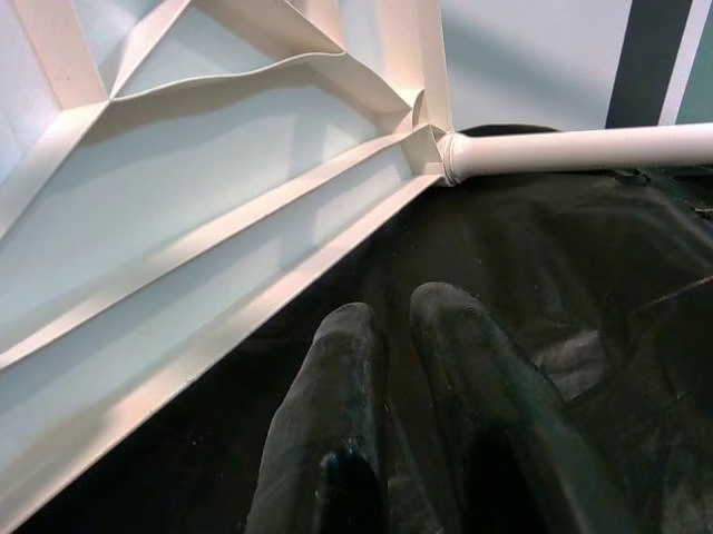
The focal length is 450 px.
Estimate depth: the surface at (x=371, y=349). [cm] The camera is 7.5 cm from the surface at (x=371, y=349).
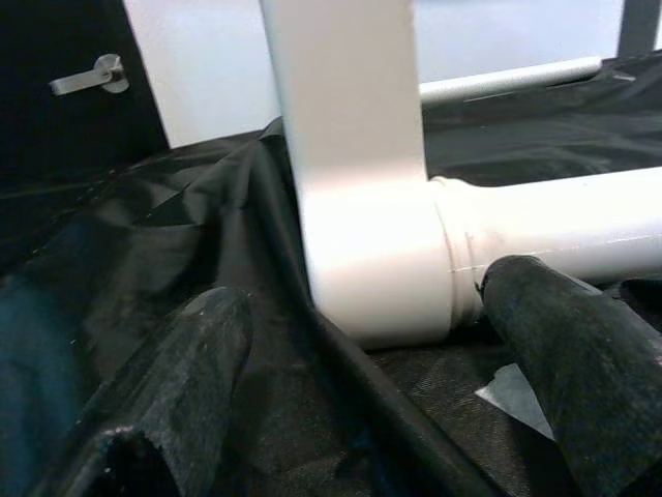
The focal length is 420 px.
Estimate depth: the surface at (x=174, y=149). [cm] The camera is 59.8 cm from the surface at (x=174, y=149).
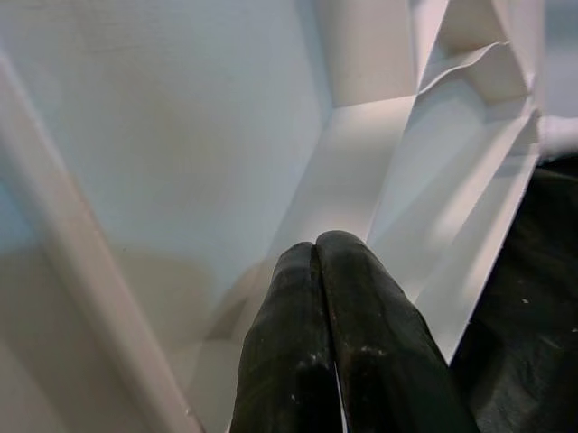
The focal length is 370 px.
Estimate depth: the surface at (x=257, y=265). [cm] The camera is 12.0 cm from the surface at (x=257, y=265).
